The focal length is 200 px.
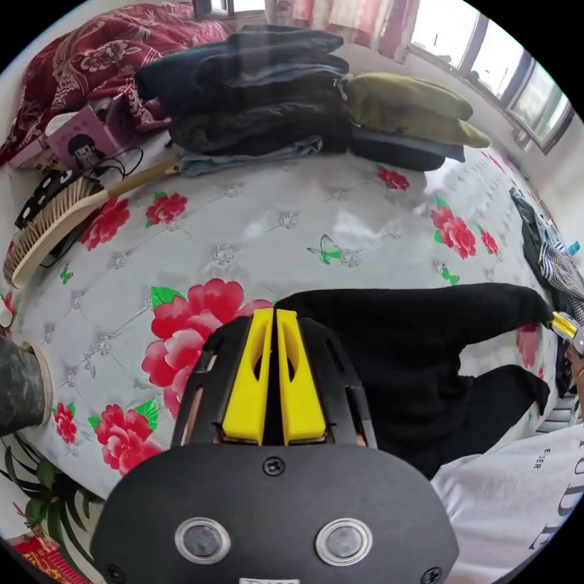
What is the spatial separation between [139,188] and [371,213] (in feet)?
1.707

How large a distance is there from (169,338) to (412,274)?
0.428 m

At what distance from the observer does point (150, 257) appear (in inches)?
11.62

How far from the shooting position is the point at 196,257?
30.3cm

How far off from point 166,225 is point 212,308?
19.7 centimetres

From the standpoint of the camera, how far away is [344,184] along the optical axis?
39.7 cm

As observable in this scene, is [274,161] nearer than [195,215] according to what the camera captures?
No

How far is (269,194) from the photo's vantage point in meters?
0.362

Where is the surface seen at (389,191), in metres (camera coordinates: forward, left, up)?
(0.411, -0.229, 0.237)

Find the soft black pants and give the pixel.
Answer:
(397, 362)

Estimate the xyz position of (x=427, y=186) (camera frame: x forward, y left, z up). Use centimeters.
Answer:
(44.9, -38.0, 30.2)

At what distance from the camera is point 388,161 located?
44.3cm

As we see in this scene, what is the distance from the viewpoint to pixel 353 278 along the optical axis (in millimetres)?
320

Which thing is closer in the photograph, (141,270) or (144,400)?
(144,400)

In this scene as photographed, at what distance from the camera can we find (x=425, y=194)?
43.2cm

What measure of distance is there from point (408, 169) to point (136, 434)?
33.59 inches

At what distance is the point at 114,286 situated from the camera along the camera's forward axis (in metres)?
0.271
